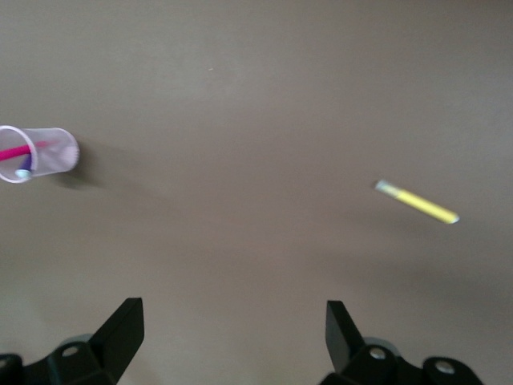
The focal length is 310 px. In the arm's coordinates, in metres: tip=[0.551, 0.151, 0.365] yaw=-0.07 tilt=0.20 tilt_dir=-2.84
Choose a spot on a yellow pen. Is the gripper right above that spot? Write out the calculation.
Yellow pen: at (403, 196)
Spot straight below the gripper: (289, 188)
Gap right in the image ≈ 0.180 m
Gap up in the image ≈ -0.008 m
Image right, in the arm's axes = (cos(yaw), sin(yaw)) = (cos(-0.07), sin(-0.07)) = (0.998, -0.070)
Image up, in the arm's axes = (-sin(yaw), cos(yaw)) = (0.070, 0.998)
Move = gap right × image right + gap up × image up = 0.180 × (0.998, -0.070) + (-0.008) × (0.070, 0.998) = (0.179, -0.021) m
Goal = tip + move = (0.551, 0.151) + (0.179, -0.021) = (0.730, 0.130) m
Length of the move = √(0.179² + (-0.021)²) = 0.180 m
Lined up (within 0.02 m)? 0.180 ≥ 0.02, so no
